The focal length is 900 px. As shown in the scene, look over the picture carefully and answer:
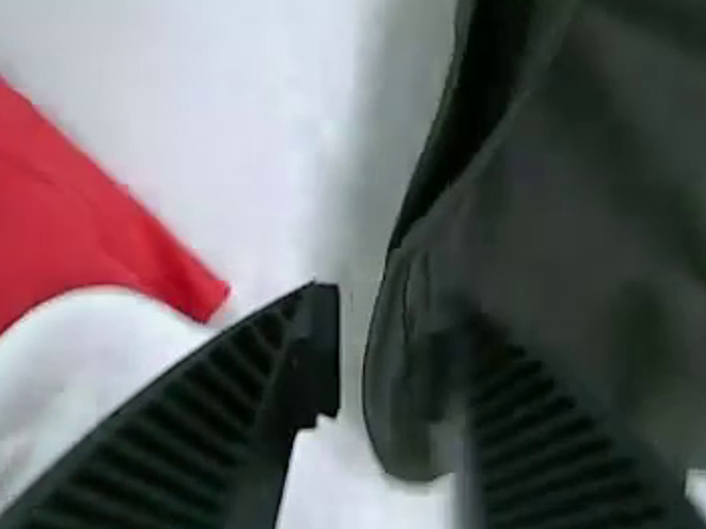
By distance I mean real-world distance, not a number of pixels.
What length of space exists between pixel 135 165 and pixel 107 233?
2.4cm

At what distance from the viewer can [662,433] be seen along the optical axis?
0.23 metres

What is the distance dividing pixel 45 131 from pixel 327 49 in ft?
0.24

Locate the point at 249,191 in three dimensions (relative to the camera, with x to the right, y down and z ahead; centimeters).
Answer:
(-2.7, -1.9, 23.9)

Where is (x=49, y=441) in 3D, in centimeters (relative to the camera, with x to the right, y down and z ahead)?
(-6.2, 3.6, 19.1)

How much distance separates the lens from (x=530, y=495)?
9.1 cm

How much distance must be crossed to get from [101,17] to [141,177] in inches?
1.70

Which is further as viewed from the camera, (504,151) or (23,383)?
(504,151)

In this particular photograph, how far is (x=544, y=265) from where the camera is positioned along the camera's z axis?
22.9cm

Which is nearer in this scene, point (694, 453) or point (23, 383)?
point (23, 383)

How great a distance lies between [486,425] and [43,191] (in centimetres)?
14.5

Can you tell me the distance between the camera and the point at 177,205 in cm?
24.2

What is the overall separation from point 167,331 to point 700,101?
14.1cm

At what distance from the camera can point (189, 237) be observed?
0.24 metres

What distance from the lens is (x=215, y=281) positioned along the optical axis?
241 millimetres

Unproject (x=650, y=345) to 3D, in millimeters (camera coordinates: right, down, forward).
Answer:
(74, 20, 225)

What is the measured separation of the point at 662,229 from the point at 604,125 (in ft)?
0.10

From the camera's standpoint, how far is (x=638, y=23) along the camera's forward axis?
0.714 feet

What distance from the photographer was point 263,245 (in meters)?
0.24

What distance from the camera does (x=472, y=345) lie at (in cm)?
11.9
